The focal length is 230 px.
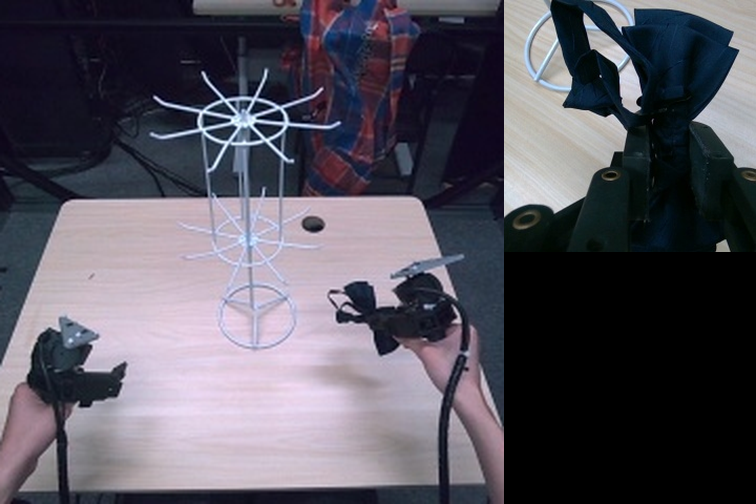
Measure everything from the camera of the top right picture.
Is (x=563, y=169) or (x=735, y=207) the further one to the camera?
(x=563, y=169)

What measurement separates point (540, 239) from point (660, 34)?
8.1 centimetres

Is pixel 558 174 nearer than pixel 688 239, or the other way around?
pixel 688 239

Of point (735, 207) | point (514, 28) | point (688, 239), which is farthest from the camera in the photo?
point (514, 28)

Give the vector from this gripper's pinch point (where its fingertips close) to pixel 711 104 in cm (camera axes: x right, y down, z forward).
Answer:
(6.2, -2.7, 10.6)

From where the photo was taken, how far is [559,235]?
0.063m

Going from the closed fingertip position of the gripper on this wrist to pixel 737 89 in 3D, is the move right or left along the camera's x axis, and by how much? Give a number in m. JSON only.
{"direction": "right", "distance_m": 0.089}

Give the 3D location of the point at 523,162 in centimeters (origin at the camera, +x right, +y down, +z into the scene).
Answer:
(-10.6, 3.6, 23.7)

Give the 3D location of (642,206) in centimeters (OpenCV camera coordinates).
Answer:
(0.5, 2.7, 7.6)

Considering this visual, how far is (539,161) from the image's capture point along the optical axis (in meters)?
0.234

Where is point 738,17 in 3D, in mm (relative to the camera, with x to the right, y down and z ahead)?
(123, -123, 247)

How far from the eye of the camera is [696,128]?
0.093 meters

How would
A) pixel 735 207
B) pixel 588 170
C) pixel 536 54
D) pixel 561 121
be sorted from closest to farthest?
pixel 735 207
pixel 588 170
pixel 561 121
pixel 536 54

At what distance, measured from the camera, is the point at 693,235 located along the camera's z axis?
87mm

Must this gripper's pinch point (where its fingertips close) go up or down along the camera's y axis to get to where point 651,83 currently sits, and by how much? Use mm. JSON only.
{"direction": "up", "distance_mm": 24}

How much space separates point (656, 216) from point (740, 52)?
21.0cm

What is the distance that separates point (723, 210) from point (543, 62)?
0.795ft

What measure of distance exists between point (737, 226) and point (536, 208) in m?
0.057

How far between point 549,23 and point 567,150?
0.174 meters

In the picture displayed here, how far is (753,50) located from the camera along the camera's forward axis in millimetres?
229

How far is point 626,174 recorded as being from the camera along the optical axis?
2.82 inches

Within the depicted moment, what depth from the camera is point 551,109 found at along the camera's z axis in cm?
25.2

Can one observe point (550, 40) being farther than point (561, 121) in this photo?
Yes

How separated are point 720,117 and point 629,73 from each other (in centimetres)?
10.6

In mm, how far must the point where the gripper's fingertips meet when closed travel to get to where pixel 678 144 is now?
16

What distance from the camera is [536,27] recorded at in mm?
295

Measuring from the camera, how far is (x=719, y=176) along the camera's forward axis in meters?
0.073
